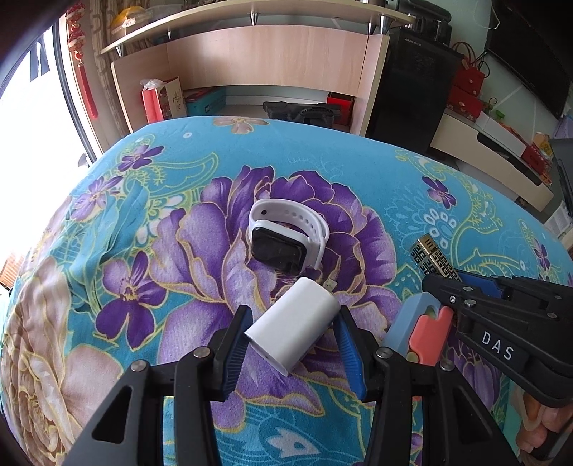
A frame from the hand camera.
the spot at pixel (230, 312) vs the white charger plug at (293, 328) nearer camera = the white charger plug at (293, 328)
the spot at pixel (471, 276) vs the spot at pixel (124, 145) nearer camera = the spot at pixel (471, 276)
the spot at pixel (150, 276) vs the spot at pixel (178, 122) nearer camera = the spot at pixel (150, 276)
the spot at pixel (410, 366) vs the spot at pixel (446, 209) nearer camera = the spot at pixel (410, 366)
